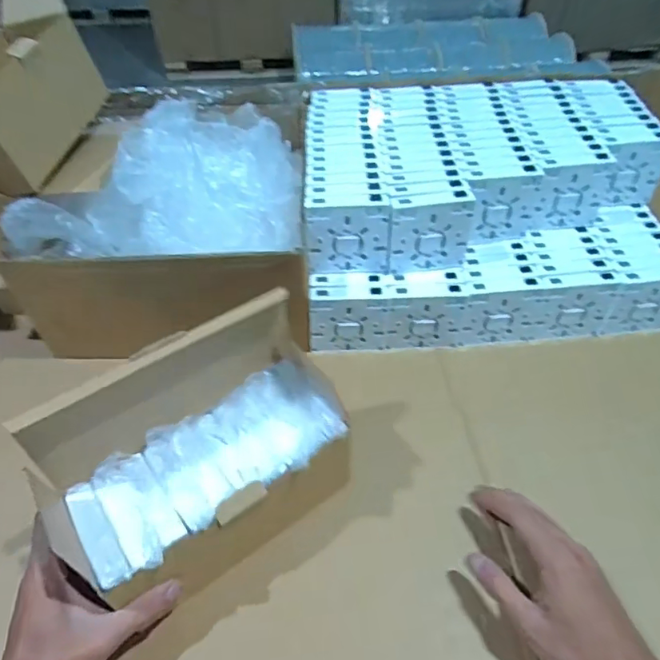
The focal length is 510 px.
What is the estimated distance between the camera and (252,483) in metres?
0.384

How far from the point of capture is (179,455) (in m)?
0.409

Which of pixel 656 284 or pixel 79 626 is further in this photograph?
pixel 656 284

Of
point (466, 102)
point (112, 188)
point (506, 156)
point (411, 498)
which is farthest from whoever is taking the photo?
point (466, 102)

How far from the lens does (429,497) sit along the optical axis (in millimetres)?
472

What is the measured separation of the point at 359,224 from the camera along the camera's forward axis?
53.1 centimetres

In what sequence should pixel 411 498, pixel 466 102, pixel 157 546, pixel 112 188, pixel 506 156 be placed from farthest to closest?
pixel 466 102, pixel 506 156, pixel 112 188, pixel 411 498, pixel 157 546

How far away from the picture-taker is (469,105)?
66.2 cm

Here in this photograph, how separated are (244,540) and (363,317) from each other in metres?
0.262

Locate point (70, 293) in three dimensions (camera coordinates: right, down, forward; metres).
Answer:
(-0.266, -0.037, 0.522)

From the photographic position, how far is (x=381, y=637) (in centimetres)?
40.6

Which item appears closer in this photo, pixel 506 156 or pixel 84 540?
pixel 84 540

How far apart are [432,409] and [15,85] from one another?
0.528 metres

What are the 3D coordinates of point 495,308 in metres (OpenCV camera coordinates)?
(0.186, -0.024, 0.575)

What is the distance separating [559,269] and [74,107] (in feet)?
1.914

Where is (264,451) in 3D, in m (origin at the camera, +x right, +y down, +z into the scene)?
(-0.053, 0.097, 0.407)

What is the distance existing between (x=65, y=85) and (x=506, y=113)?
0.526 meters

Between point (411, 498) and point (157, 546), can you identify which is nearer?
point (157, 546)

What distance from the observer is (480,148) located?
591mm

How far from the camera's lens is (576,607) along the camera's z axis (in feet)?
1.157

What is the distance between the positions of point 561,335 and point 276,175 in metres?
0.409

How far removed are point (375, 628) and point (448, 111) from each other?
1.915ft

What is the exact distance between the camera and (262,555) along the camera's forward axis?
1.421 ft
